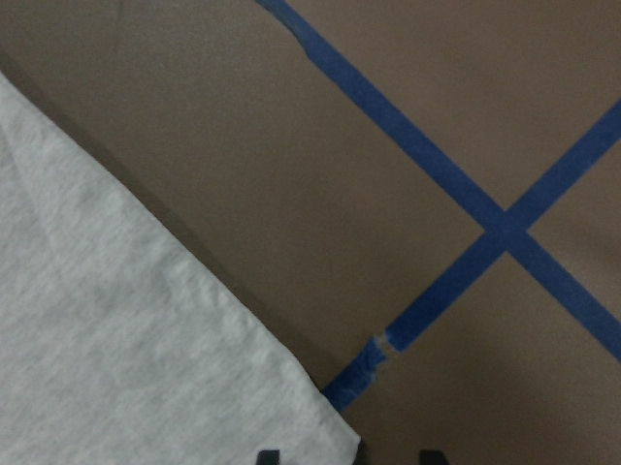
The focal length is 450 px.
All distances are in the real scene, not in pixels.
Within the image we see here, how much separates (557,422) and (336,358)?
0.08 m

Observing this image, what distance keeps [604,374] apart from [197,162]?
16.9cm

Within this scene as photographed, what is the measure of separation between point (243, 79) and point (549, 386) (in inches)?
6.39

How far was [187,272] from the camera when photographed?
170mm

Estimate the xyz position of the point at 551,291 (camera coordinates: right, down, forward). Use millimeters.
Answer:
(86, 22, 162)

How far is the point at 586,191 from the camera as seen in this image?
164 mm

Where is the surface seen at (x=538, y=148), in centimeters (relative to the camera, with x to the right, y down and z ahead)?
(8.4, -3.1, 16.7)

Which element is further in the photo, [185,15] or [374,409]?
[185,15]

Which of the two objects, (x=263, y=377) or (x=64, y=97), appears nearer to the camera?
(x=263, y=377)

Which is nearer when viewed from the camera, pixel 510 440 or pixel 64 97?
pixel 510 440

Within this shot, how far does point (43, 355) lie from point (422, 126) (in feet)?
0.56

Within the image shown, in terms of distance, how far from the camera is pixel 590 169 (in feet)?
0.54

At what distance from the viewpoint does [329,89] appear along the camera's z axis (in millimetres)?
177

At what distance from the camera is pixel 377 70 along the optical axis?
0.576 ft

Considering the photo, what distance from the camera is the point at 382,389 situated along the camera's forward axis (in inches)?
6.42

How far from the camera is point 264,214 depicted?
174 millimetres

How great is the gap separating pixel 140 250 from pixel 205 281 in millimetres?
28

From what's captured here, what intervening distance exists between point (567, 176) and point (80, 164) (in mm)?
186

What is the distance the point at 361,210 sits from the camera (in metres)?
0.17

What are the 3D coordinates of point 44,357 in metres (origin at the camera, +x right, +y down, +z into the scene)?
(-0.103, 0.049, 0.173)

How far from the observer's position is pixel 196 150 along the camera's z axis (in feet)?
0.59
